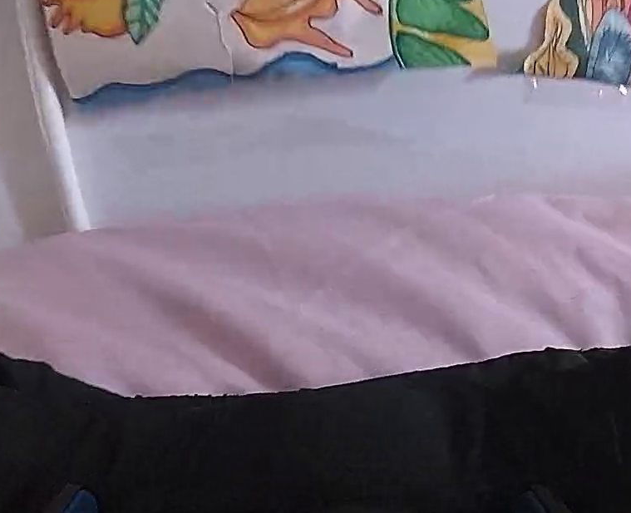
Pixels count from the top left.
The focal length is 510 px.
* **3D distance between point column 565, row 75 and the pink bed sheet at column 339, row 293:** 0.235 m
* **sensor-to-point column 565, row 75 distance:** 0.302 m
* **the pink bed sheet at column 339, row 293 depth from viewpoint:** 0.204 m
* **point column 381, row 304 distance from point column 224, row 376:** 0.070 m
